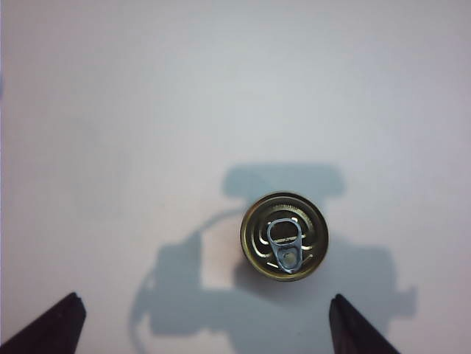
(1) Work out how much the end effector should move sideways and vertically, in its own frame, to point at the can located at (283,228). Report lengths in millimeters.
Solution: 34 millimeters to the right, then 53 millimeters down
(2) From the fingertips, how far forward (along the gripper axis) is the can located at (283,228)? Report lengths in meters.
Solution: 0.097 meters
